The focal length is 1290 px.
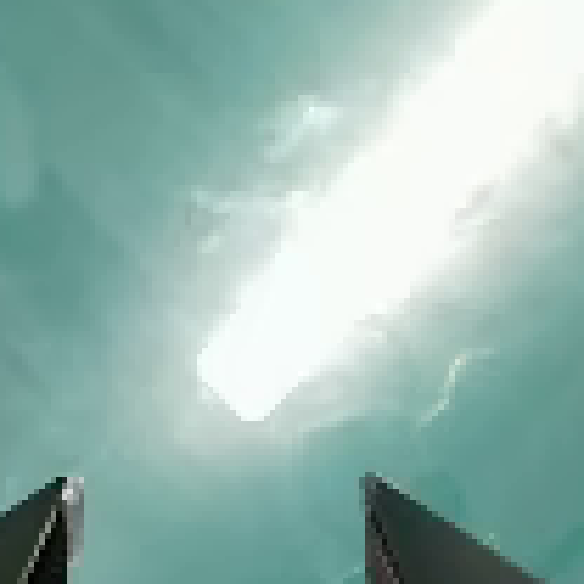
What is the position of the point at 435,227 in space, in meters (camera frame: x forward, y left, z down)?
(0.415, -0.045, -0.020)

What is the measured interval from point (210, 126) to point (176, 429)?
4.21 inches

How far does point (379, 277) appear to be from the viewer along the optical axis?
0.423m

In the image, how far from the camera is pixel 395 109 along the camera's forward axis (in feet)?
1.374

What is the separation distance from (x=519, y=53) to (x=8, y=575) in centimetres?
30.6

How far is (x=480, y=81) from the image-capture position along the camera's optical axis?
0.409 meters

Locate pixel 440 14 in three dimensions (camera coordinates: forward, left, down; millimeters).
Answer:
(412, -46, -87)

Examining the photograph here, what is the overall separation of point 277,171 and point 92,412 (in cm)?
11.3

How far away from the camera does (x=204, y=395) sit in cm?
44.9

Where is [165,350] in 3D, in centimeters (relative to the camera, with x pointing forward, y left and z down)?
(45.4, 4.5, 2.1)

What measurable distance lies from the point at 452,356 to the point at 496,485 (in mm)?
43

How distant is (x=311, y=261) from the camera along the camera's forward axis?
0.431 m

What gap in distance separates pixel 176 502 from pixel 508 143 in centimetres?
16.8

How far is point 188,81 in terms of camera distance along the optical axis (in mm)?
446

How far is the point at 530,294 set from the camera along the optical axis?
1.329 feet

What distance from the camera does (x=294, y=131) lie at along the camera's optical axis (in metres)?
0.432

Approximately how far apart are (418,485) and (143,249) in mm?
126

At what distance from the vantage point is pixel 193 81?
0.445 metres
